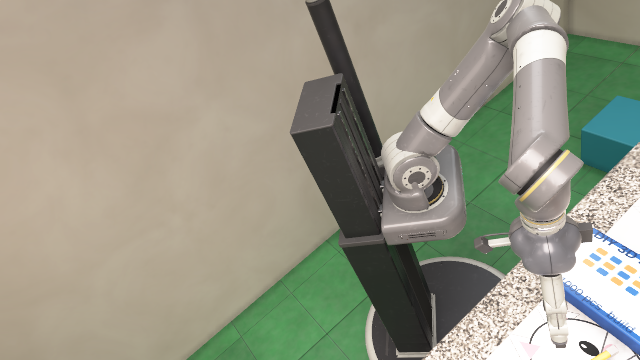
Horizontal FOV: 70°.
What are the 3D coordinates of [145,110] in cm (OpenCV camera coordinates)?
(-63.5, -25.3, 166.5)

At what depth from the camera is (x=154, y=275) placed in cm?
196.7

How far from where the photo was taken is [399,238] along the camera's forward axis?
3.751 ft

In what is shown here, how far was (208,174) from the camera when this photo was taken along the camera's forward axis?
1.916 metres

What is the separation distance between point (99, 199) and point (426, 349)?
4.247ft

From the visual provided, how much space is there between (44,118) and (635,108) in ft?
7.857

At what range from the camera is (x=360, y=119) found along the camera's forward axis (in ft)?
3.940

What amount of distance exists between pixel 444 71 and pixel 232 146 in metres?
1.253

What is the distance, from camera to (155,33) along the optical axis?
157.8 centimetres

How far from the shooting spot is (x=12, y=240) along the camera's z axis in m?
1.590

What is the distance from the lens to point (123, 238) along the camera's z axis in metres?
1.818

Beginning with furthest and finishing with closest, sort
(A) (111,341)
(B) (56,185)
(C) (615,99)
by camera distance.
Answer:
(C) (615,99)
(A) (111,341)
(B) (56,185)

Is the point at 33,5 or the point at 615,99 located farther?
the point at 615,99

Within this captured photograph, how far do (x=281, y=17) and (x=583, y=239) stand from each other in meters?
1.455

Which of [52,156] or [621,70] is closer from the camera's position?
[52,156]

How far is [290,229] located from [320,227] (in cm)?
19.0

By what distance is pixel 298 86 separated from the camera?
6.525 ft

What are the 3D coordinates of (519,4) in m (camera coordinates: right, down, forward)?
(0.354, -0.312, 0.813)

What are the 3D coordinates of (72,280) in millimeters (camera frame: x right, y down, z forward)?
(-958, 389, 1770)

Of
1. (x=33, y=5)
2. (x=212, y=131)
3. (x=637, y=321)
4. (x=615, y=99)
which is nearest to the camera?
(x=637, y=321)

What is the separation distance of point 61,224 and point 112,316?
50.0 cm

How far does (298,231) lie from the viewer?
234.0 cm

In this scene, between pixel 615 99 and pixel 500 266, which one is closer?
pixel 500 266
